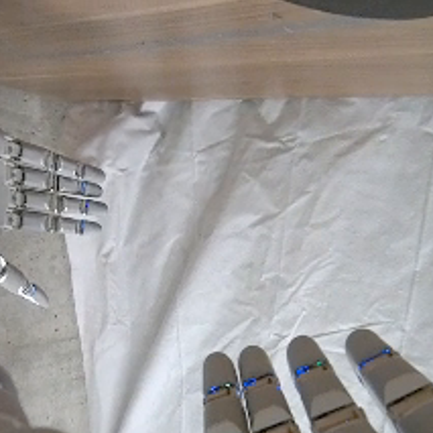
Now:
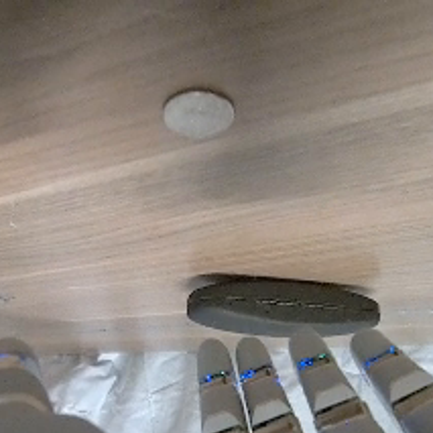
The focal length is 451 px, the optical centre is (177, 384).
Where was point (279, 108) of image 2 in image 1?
out of view
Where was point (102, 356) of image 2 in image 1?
[146, 105]
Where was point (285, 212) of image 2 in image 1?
out of view
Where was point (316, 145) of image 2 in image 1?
out of view
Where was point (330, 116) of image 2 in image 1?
out of view
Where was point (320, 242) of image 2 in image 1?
out of view
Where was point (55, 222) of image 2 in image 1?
out of view
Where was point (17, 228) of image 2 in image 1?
out of view
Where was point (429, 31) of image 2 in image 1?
out of view
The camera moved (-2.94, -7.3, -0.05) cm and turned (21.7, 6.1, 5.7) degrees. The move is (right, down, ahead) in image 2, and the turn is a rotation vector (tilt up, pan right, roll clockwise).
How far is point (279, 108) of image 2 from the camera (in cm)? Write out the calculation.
Same point in image 1: out of view, so can't triangulate
Depth by eye ≈ 14.6 cm
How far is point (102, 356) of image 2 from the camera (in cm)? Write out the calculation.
Same point in image 1: (146, 105)
Lens distortion: small, but non-square pixels can throw off triangulation
Depth by eye ≈ 98.1 cm
